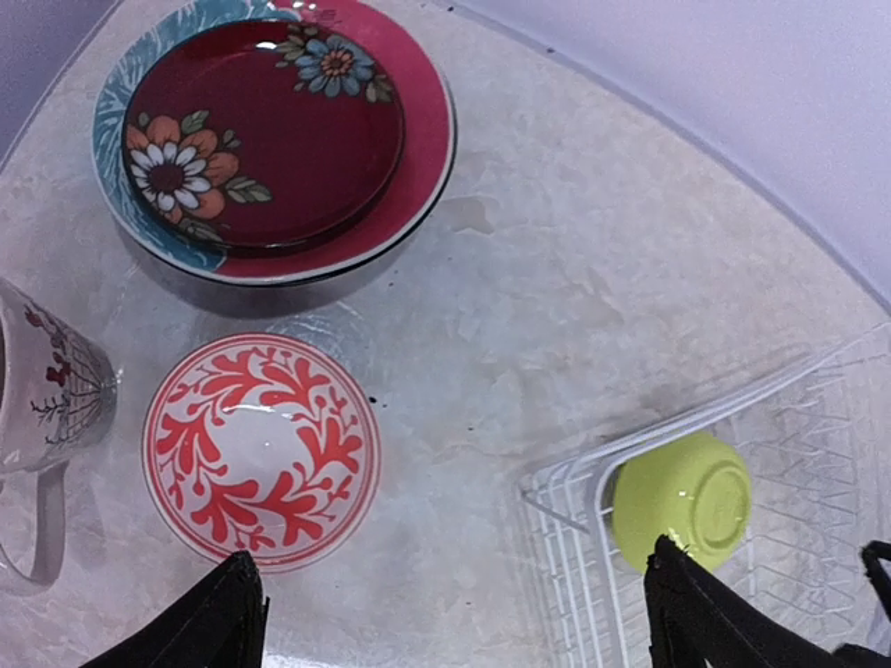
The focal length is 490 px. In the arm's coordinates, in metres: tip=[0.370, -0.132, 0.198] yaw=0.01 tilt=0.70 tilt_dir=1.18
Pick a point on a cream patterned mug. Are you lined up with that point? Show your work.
Cream patterned mug: pixel (42, 404)
Going straight down, the gripper lands at: (360, 494)
Error right in the image ≈ -0.133 m
Error up in the image ≈ 0.036 m
Image right, in the arm's axes = (cos(yaw), sin(yaw)) = (cos(0.01), sin(0.01)) = (1.000, 0.010)
Image up, in the arm's axes = (-sin(yaw), cos(yaw)) = (-0.010, 1.000)
Move = error right × image right + error up × image up = -0.133 × (1.000, 0.010) + 0.036 × (-0.010, 1.000) = (-0.133, 0.035) m
Goal = tip + move = (0.370, -0.132) + (-0.133, 0.035) = (0.237, -0.097) m
Length of the move = √((-0.133)² + 0.035²) = 0.138 m
Lined up (within 0.02 m)? 0.138 ≥ 0.02, so no
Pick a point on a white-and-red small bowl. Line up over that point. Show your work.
White-and-red small bowl: pixel (261, 451)
Going straight down, the gripper lands at: (360, 494)
Error right in the image ≈ -0.050 m
Error up in the image ≈ 0.018 m
Image right, in the arm's axes = (cos(yaw), sin(yaw)) = (cos(0.01), sin(0.01)) = (1.000, 0.010)
Image up, in the arm's axes = (-sin(yaw), cos(yaw)) = (-0.010, 1.000)
Move = error right × image right + error up × image up = -0.050 × (1.000, 0.010) + 0.018 × (-0.010, 1.000) = (-0.050, 0.017) m
Goal = tip + move = (0.370, -0.132) + (-0.050, 0.017) = (0.320, -0.115) m
Length of the move = √((-0.050)² + 0.017²) = 0.053 m
Lined up already (within 0.02 m)? 0.053 ≥ 0.02, so no
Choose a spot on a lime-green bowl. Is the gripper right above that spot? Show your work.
Lime-green bowl: pixel (682, 498)
Going straight down, the gripper lands at: (360, 494)
Error right in the image ≈ 0.190 m
Error up in the image ≈ -0.019 m
Image right, in the arm's axes = (cos(yaw), sin(yaw)) = (cos(0.01), sin(0.01)) = (1.000, 0.010)
Image up, in the arm's axes = (-sin(yaw), cos(yaw)) = (-0.010, 1.000)
Move = error right × image right + error up × image up = 0.190 × (1.000, 0.010) + (-0.019) × (-0.010, 1.000) = (0.190, -0.017) m
Goal = tip + move = (0.370, -0.132) + (0.190, -0.017) = (0.560, -0.149) m
Length of the move = √(0.190² + (-0.017)²) = 0.191 m
Lined up (within 0.02 m)? 0.191 ≥ 0.02, so no
